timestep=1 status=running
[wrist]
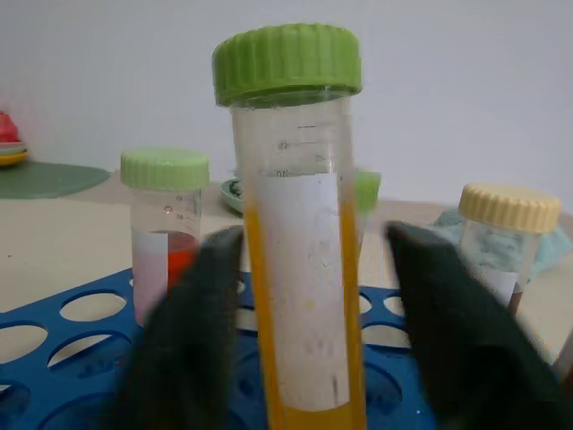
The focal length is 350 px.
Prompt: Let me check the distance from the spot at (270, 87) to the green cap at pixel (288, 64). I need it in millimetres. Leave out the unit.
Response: 6

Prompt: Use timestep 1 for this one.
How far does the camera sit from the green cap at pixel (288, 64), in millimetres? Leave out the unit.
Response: 72

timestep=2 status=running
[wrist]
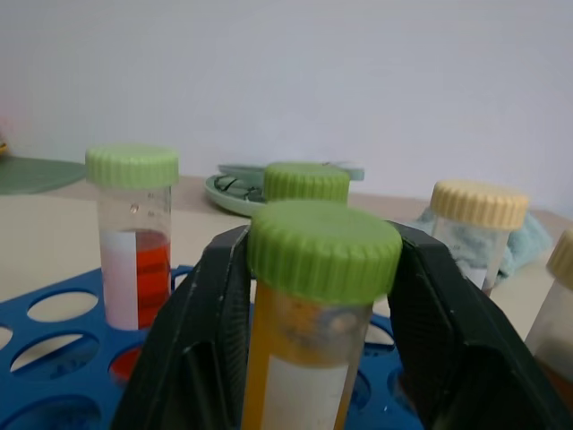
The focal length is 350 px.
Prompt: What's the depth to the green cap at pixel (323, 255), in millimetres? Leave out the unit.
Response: 72

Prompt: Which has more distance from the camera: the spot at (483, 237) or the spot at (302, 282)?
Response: spot at (483, 237)

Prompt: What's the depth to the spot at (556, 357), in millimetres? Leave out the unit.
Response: 95

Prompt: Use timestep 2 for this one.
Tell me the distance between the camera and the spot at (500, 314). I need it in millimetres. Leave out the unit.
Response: 64

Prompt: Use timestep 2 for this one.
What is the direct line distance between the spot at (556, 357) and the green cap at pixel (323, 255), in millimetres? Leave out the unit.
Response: 77

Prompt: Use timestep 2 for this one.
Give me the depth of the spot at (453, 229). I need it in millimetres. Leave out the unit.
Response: 147

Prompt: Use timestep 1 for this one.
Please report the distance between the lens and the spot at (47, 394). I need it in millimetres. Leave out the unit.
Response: 113

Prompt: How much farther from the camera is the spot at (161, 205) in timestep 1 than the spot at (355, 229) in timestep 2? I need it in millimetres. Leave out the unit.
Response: 61

